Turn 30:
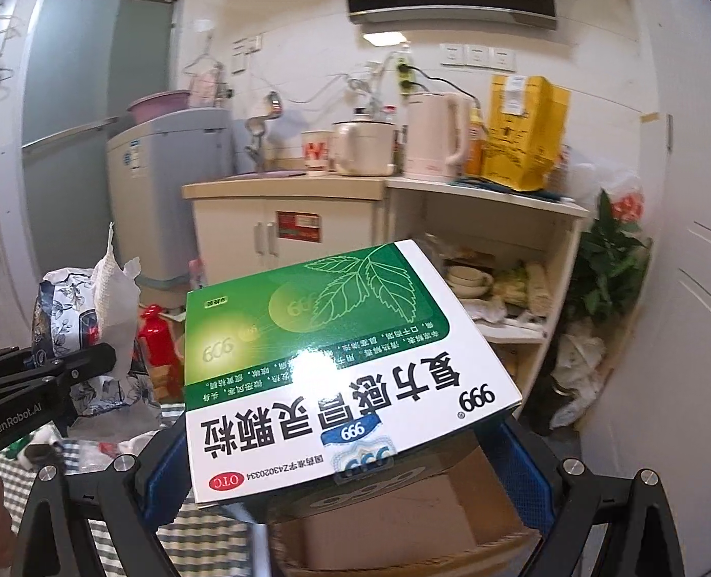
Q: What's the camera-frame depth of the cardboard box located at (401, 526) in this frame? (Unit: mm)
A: 311 millimeters.
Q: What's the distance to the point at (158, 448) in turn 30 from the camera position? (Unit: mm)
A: 70 millimeters.
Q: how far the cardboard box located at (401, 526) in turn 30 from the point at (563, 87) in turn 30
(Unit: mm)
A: 1241 millimeters.
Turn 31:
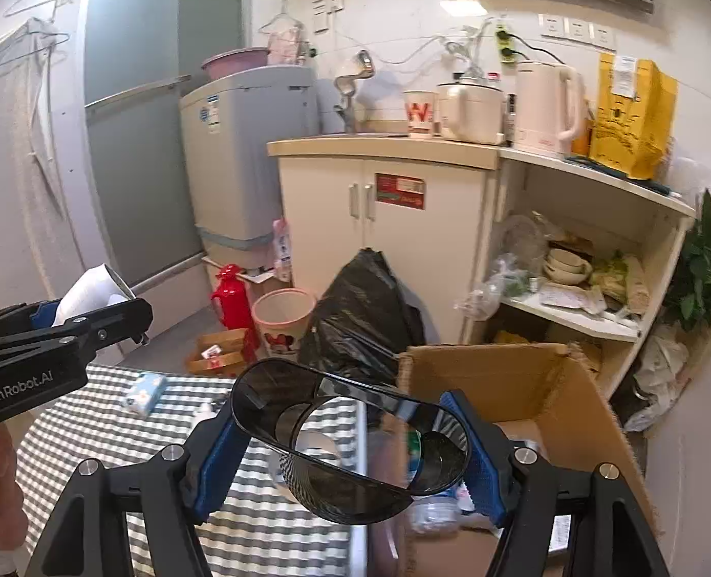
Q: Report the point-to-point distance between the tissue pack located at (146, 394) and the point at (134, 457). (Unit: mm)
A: 106 millimeters.
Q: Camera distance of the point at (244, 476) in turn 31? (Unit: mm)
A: 304 millimeters.
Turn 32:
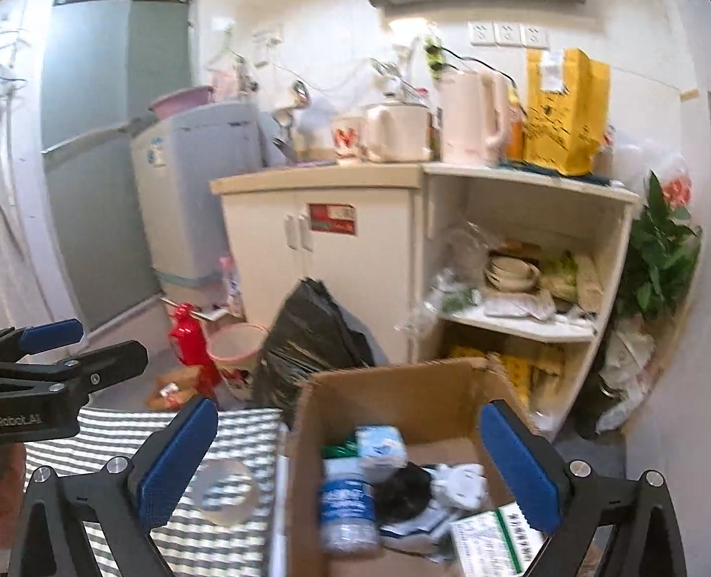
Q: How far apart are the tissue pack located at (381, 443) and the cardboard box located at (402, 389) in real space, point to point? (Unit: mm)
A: 69 millimeters.
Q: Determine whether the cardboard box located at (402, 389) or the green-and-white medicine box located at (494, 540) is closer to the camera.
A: The green-and-white medicine box.
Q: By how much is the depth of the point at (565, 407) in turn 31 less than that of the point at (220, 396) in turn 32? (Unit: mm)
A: 821 millimeters.
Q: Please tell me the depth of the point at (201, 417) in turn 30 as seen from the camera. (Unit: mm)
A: 75 millimeters.
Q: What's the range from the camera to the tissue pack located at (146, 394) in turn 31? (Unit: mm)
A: 385 millimeters.
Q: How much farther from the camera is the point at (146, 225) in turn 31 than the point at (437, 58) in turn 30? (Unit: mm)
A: 342 millimeters.
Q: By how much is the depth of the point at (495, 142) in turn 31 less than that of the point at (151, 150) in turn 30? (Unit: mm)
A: 219 millimeters.
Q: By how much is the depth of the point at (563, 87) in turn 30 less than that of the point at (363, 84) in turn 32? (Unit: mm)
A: 279 millimeters.
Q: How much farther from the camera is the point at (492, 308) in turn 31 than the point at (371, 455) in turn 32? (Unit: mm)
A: 369 millimeters.
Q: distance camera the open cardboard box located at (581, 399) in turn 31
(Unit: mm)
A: 292 millimeters.
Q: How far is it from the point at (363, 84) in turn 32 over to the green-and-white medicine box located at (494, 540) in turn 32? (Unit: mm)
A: 1279 millimeters.
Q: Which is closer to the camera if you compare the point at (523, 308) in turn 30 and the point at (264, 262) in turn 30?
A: The point at (523, 308) in turn 30.
